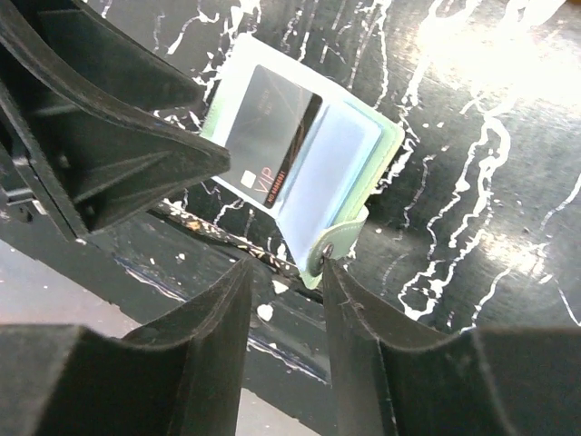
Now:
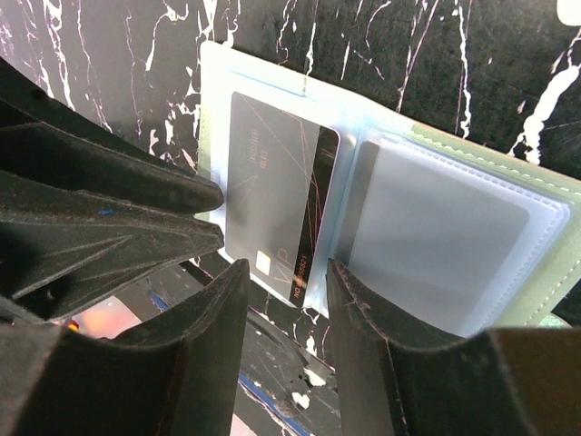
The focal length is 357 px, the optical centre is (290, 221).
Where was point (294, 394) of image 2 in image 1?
[259, 308]
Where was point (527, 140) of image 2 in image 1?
[411, 92]
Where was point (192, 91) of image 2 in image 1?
[209, 69]
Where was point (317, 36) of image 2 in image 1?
[308, 39]
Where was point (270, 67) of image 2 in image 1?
[279, 54]
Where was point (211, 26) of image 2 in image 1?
[236, 28]
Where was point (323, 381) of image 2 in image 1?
[287, 287]
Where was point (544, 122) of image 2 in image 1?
[417, 83]
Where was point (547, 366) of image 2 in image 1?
on the gripper
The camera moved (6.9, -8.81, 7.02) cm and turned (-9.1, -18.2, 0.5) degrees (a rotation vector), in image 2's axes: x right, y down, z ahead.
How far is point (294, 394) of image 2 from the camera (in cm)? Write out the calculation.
Match in image 1: (259, 308)
Lens distortion: small
With the camera's turn undone = (259, 308) rotated by (9.1, 18.2, -0.5) degrees = (374, 250)
Parallax in y = 250 − 394 = -144 px
Pixels from centre = 250 − 221 = 29 px
Depth = (focal length × move down − pixels from centre × move ahead) ÷ parallax = (357 × (-8.81) − 29 × 7.02) ÷ (-144) = (-3145.17 − 203.58) ÷ (-144) = -3348.75 ÷ (-144) = 23.3 cm
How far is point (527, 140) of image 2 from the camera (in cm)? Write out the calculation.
Match in image 1: (411, 92)
Lens distortion: small
With the camera's turn undone = (411, 92) rotated by (9.1, 18.2, -0.5) degrees = (575, -13)
Parallax in y = -13 − 140 = -153 px
Pixels from centre = -13 − 221 = -234 px
Depth = (focal length × move down − pixels from centre × move ahead) ÷ parallax = (357 × (-8.81) − (-234) × 7.02) ÷ (-153) = (-3145.17 − (-1642.68)) ÷ (-153) = -1502.49 ÷ (-153) = 9.8 cm
